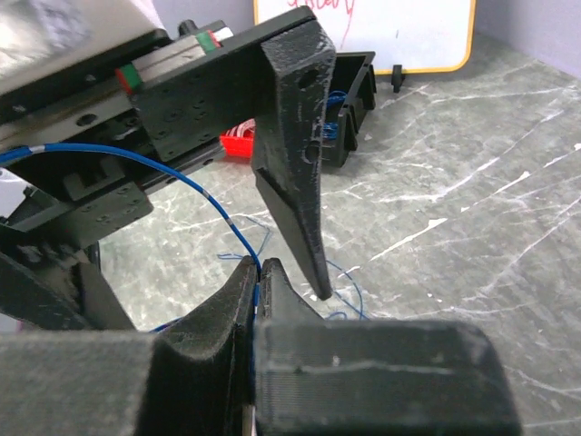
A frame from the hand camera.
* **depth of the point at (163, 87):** 0.109 metres
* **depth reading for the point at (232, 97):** 0.134 metres
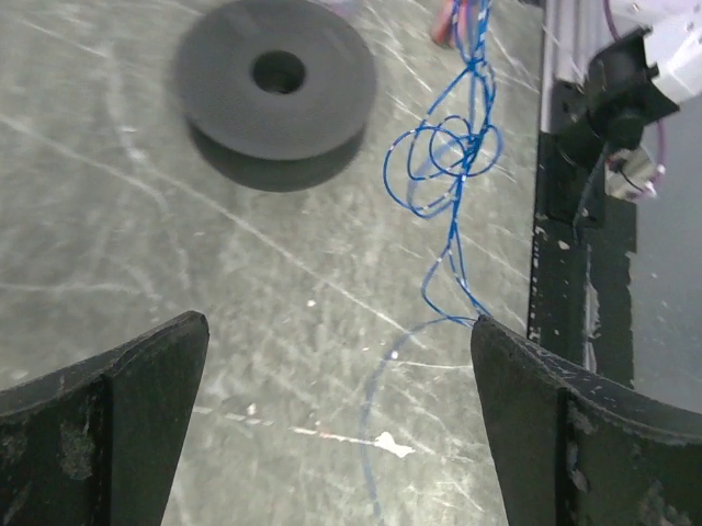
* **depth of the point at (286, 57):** 0.486 metres
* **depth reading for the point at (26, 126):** 0.483 metres
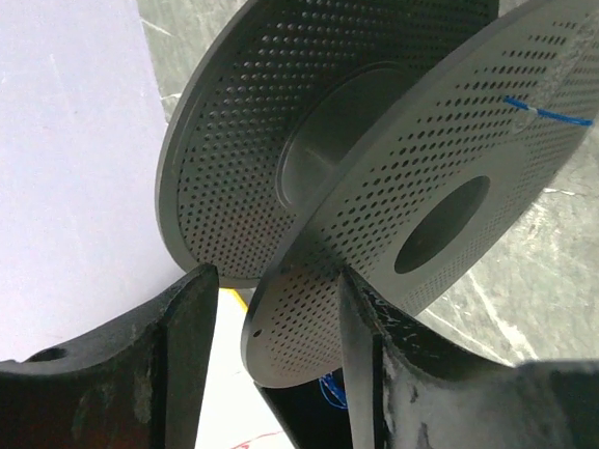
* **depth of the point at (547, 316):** 0.293 metres
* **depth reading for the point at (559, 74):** 0.156 metres
